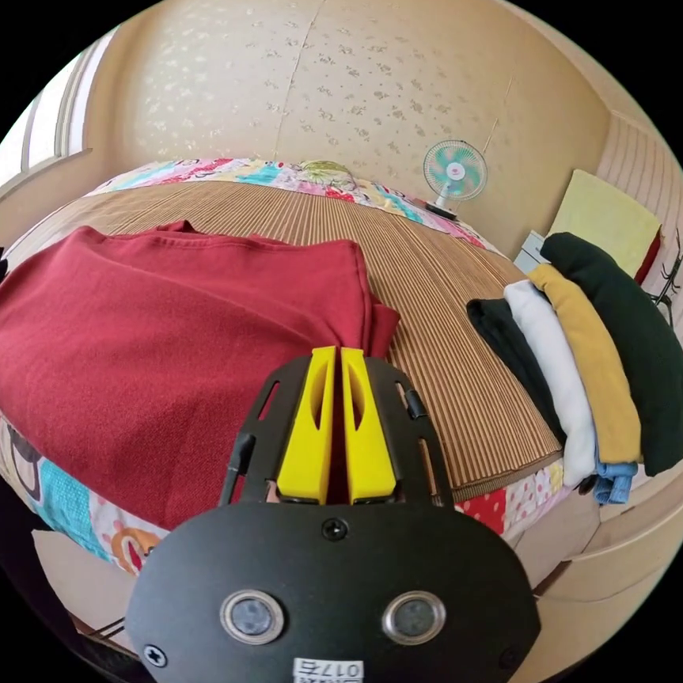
distance from camera to point 430,212, in cm? A rough figure will do. 110 cm
What's the z-distance of point 453,407 from the camera, in cm? A rough figure will do. 20 cm
Compared to point 492,487, how much farther from the lens is point 181,195, in cm? A rough figure will do. 30 cm
what is distance of point 452,224 to the camera
(Unit: cm) A rough figure will do. 103 cm
What is the direct line distance between point 181,195 and point 492,487, in cm? A rough figure will do. 84 cm
Estimate depth: point 313,218. (Unit: cm) A rough figure will do. 47 cm
what is distance of point 332,173 to the camera
(Unit: cm) A rough figure will do. 96 cm
